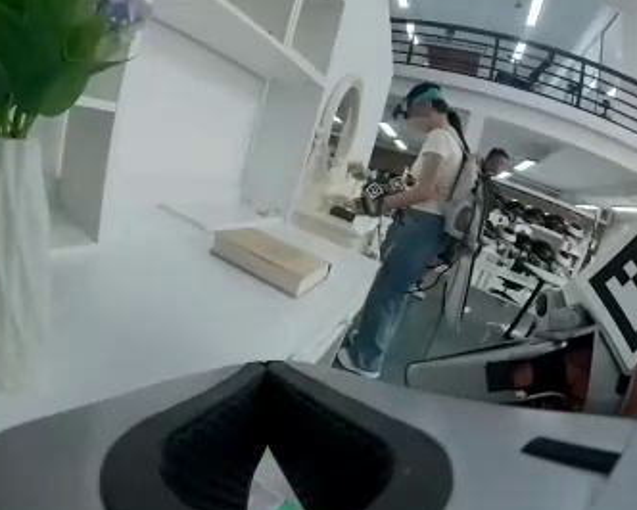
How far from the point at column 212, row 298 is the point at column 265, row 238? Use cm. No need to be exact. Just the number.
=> 25
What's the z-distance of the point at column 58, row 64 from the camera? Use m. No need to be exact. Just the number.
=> 0.10
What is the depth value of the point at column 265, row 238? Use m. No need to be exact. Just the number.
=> 0.65
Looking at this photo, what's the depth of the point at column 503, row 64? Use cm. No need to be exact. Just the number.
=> 341
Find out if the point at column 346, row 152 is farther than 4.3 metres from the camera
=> No.
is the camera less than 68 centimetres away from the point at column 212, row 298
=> Yes.
